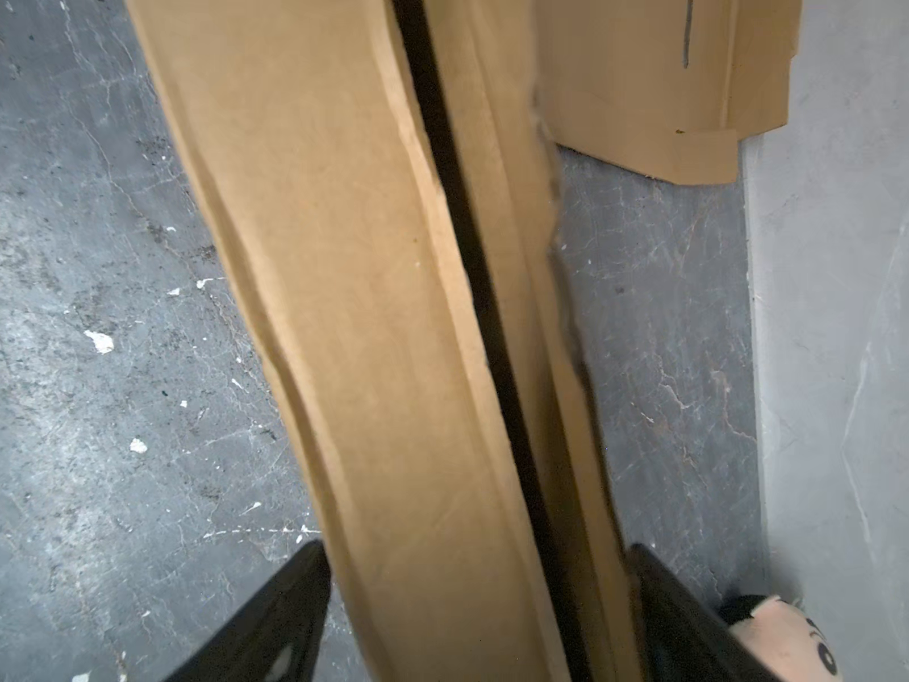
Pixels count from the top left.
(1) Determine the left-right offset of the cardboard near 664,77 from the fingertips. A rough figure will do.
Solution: 17 centimetres right
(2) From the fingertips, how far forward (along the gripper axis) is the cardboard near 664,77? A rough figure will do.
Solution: 33 centimetres
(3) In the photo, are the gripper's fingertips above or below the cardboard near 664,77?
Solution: below
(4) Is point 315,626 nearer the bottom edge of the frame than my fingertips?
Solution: yes
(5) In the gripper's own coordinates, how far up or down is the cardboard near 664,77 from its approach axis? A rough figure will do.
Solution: 13 centimetres up
